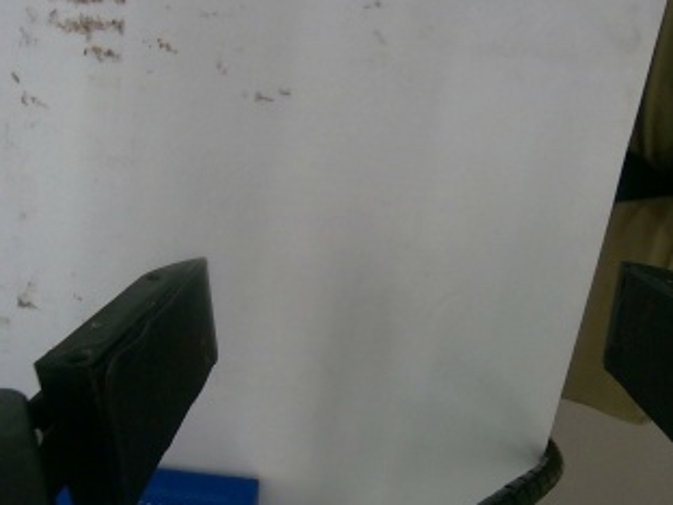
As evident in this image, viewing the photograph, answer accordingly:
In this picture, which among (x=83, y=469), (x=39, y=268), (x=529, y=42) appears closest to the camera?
(x=83, y=469)

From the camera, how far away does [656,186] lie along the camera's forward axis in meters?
0.379

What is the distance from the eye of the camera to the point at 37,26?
19.9 cm

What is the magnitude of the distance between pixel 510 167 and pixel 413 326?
0.085m

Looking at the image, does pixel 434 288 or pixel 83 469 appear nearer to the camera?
pixel 83 469

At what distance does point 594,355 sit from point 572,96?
0.217 meters

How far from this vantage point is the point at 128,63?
201 millimetres

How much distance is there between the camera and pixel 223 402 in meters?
0.229

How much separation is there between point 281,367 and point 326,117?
0.118 m

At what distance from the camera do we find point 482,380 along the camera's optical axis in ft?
0.733

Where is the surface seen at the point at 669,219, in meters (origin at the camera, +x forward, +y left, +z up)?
(0.342, -0.255, 0.026)

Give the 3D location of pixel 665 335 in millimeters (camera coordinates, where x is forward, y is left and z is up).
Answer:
(75, -55, -14)

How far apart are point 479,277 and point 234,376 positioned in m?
0.125

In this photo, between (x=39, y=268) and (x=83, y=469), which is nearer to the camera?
(x=83, y=469)

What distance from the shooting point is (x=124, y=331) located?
2.72 inches

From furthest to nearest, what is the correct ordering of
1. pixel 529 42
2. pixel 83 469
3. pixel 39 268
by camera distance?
pixel 39 268 > pixel 529 42 > pixel 83 469

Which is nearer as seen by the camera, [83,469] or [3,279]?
[83,469]

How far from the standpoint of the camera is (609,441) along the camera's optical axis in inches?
24.67

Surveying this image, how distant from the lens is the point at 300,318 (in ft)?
0.723

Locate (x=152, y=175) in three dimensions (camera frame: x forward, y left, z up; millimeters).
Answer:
(210, 81, 34)

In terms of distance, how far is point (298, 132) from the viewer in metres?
0.204

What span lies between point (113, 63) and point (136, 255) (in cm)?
8.2
